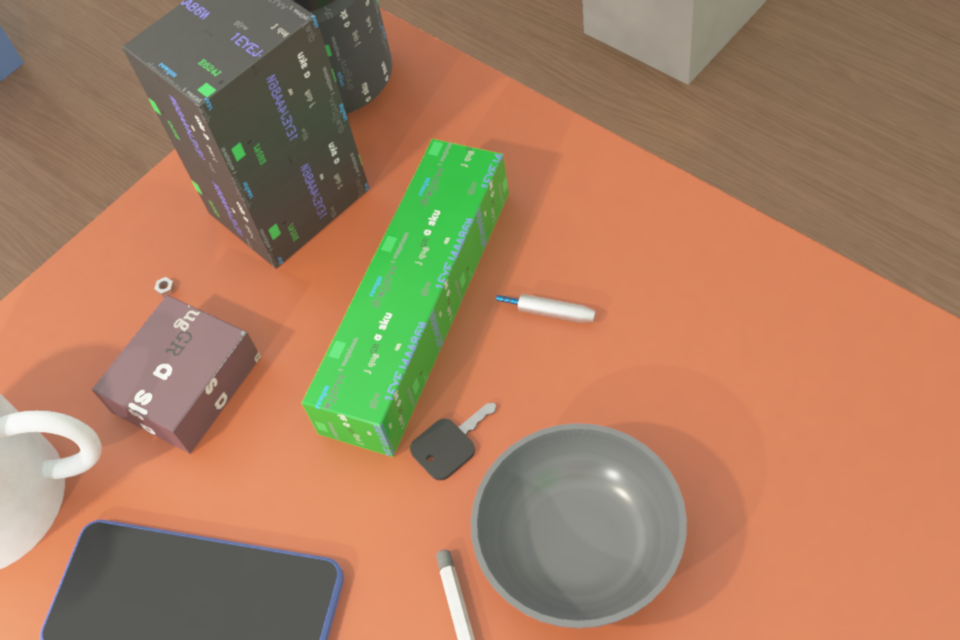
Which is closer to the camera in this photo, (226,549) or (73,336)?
(226,549)

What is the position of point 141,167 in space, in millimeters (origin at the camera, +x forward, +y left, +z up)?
(1850, 557, 251)

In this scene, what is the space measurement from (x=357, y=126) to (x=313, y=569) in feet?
0.958

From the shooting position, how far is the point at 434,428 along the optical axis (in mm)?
589

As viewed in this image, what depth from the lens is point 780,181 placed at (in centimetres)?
169.1

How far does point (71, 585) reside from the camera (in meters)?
0.561

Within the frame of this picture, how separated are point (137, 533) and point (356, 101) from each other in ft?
0.968

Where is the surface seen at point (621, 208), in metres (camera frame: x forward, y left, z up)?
(0.654, -0.082, 0.065)

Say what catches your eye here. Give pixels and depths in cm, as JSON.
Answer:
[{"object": "box", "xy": [177, 373], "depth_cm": 59.5}, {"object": "mug", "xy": [36, 474], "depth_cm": 56.9}]

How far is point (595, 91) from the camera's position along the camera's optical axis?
1.826m

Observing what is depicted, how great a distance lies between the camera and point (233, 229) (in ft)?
2.189

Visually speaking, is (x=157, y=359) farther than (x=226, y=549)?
Yes

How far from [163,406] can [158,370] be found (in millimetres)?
23

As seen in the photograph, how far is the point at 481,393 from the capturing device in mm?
601

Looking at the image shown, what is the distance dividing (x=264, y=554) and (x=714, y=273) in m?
0.284

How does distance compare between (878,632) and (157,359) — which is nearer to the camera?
(878,632)

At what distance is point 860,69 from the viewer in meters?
1.788

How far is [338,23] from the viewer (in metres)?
0.651
